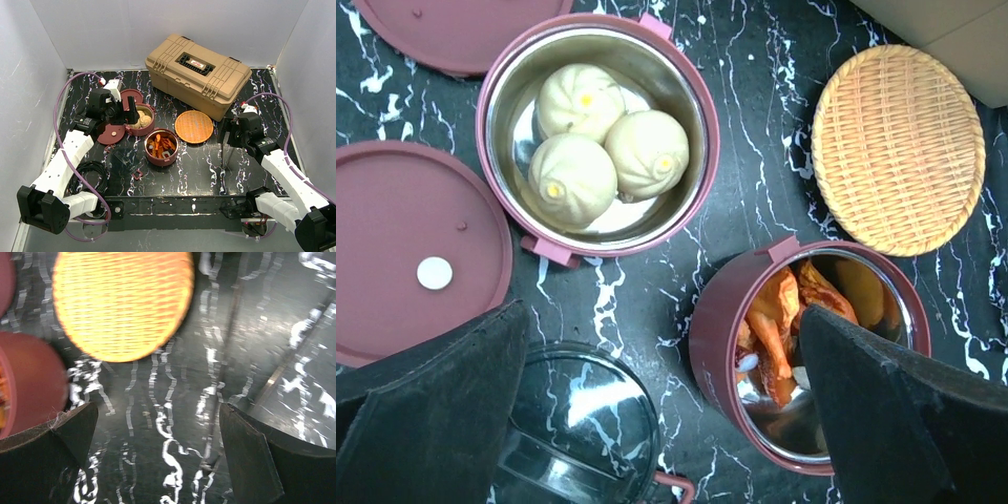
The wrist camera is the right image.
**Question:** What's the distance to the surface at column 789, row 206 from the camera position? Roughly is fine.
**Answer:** I'd estimate 0.38 m.

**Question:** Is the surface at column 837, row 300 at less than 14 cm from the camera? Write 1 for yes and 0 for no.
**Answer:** 0

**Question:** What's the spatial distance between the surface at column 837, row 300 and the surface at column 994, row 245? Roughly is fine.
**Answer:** They're about 0.24 m apart.

